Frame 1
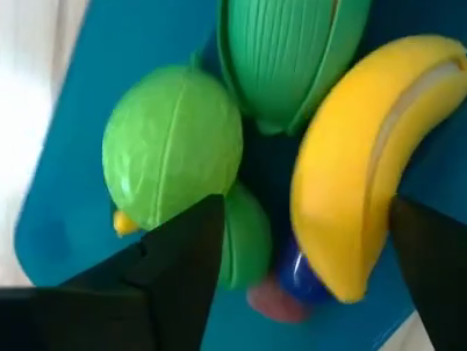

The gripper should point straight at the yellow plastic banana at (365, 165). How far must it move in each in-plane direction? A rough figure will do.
I'd say 15 mm right and 15 mm up.

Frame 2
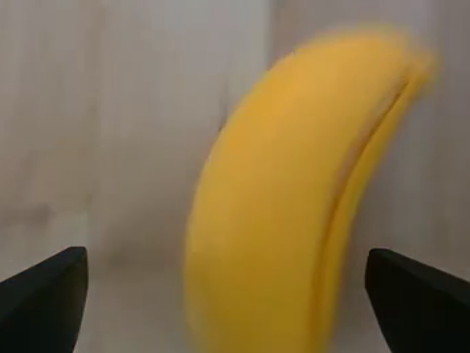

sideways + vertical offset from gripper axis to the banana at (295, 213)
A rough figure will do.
Move 16 mm right and 14 mm up.

